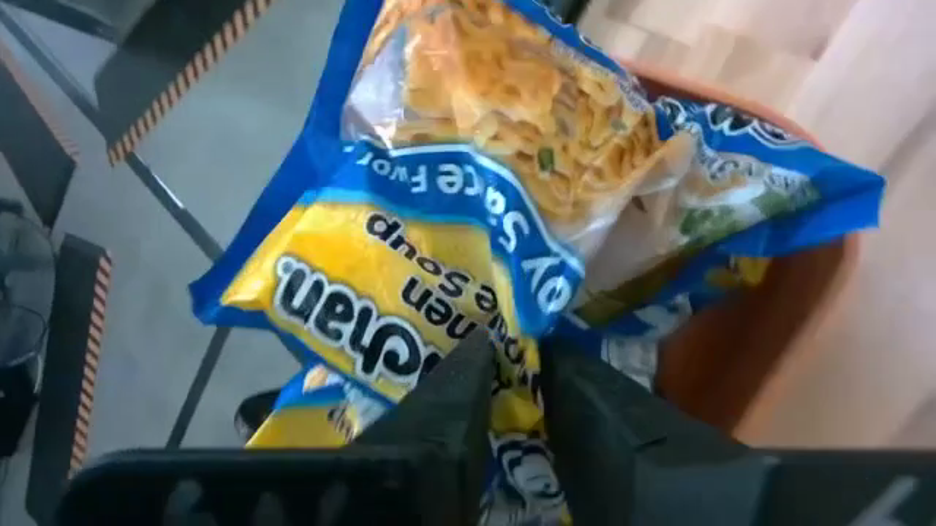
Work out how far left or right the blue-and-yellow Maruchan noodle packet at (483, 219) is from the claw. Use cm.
left: 0.8 cm

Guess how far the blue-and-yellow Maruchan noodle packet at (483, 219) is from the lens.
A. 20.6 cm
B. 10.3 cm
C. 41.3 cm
B

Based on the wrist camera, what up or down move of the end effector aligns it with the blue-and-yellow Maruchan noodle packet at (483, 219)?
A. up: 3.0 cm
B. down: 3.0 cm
A

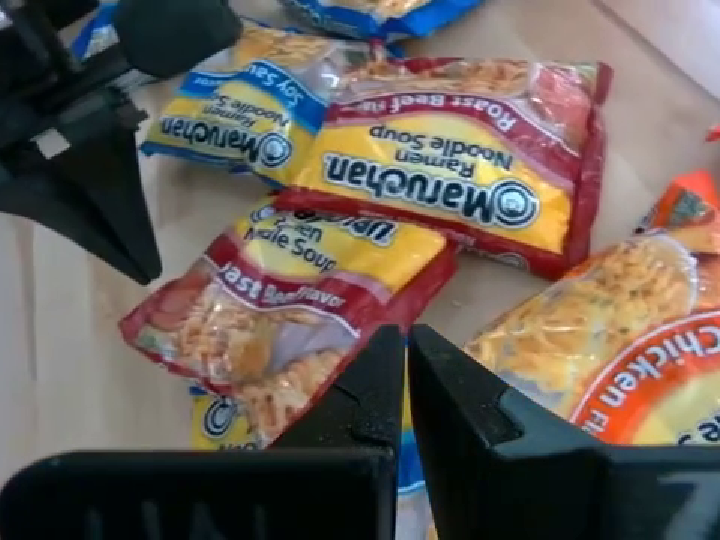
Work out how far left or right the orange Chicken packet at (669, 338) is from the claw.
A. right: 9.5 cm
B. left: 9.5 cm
A

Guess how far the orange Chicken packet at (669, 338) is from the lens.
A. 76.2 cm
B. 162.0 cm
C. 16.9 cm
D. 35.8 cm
C

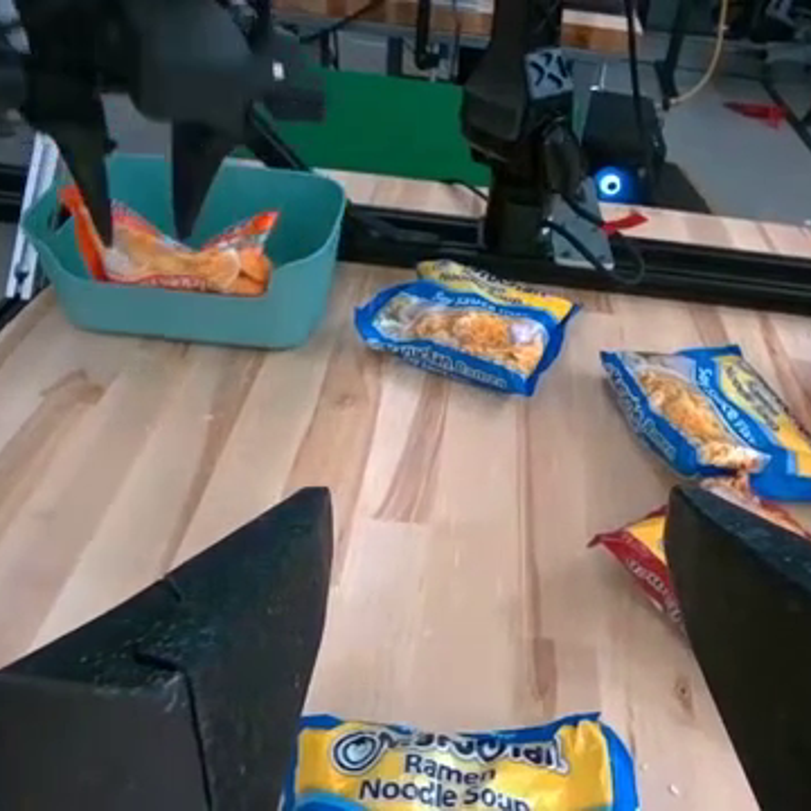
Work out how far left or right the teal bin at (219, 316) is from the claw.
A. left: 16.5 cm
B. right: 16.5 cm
A

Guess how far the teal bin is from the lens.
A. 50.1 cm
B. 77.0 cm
A

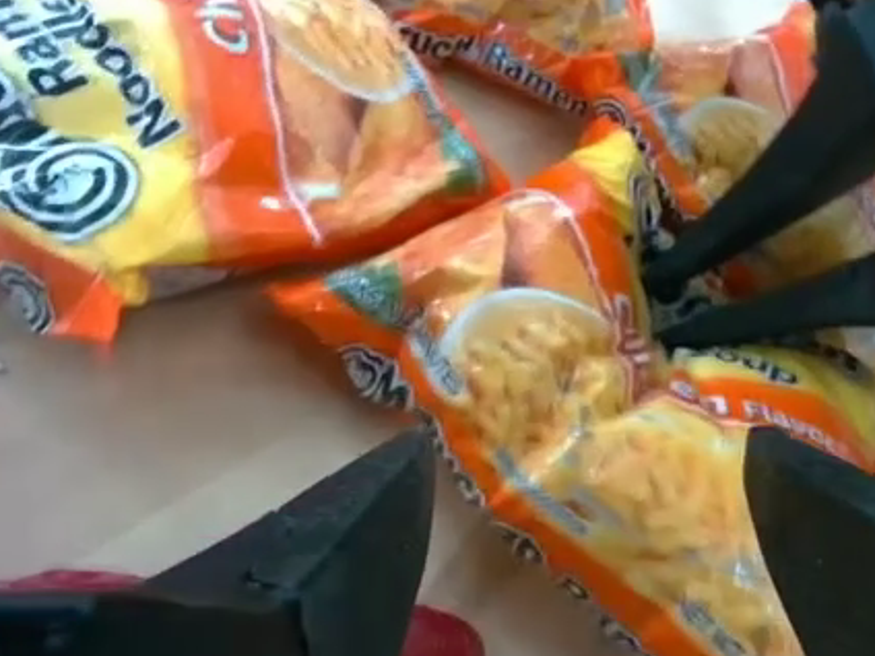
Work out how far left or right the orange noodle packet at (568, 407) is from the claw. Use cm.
left: 0.3 cm

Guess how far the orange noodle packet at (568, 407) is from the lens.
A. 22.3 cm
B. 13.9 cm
B

